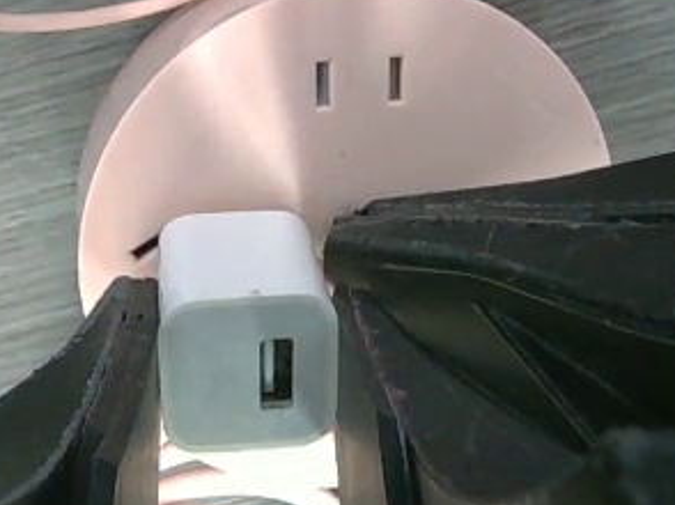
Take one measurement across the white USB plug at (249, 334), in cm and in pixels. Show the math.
True size ≈ 3.8 cm
Edge pixels: (249, 212), (249, 453)
Size in pixels = 453 - 212 = 241 px
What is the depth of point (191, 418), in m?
0.131
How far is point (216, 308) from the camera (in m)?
0.126
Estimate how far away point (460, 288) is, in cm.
12.5
